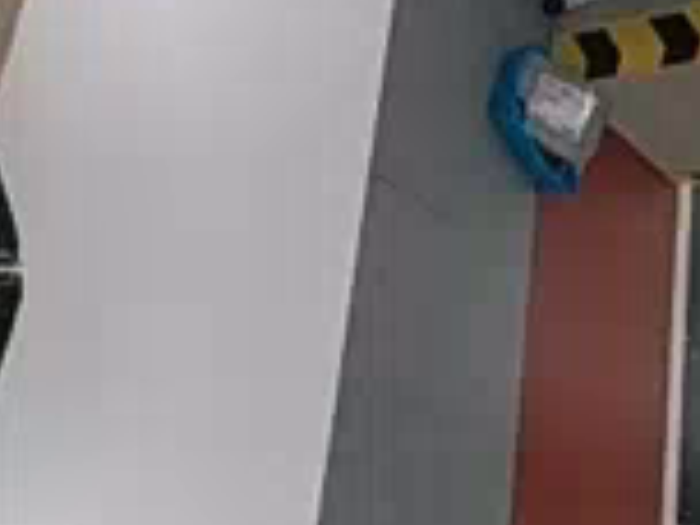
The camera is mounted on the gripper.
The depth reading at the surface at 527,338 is 2.24 m.
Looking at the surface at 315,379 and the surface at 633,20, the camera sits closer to the surface at 315,379.
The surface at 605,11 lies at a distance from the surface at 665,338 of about 1.03 m.
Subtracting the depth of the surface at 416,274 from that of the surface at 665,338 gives 0.96 m.
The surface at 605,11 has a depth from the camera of 2.32 m.
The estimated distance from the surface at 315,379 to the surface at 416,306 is 1.47 m.
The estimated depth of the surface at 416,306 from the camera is 1.91 m.
